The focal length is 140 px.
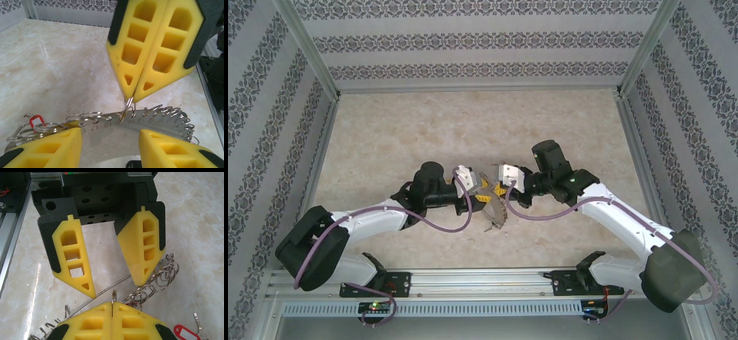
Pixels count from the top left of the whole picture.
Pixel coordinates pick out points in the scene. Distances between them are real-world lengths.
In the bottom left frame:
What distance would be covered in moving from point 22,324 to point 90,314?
21.4 cm

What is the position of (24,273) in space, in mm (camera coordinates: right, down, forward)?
(-166, 31, 258)

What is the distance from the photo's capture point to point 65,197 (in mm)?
93

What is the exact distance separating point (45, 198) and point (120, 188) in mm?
60

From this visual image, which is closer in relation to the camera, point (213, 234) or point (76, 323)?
point (76, 323)

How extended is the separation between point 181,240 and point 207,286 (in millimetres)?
125

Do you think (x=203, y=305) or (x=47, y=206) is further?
(x=203, y=305)

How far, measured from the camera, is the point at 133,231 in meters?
0.117

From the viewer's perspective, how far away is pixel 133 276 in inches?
5.20

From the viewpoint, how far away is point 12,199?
330 millimetres

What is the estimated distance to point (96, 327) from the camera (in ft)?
0.238

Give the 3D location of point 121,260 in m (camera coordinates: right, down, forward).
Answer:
(0.021, 0.008, 0.300)

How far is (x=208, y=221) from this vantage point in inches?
15.79

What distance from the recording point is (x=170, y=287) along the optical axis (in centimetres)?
28.6

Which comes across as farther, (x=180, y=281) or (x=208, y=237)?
(x=208, y=237)

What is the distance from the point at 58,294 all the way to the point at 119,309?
0.658ft

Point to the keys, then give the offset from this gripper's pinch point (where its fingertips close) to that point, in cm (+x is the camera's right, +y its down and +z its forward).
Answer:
[198,322], offset (16.3, 8.7, 16.6)

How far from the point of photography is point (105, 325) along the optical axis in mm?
63
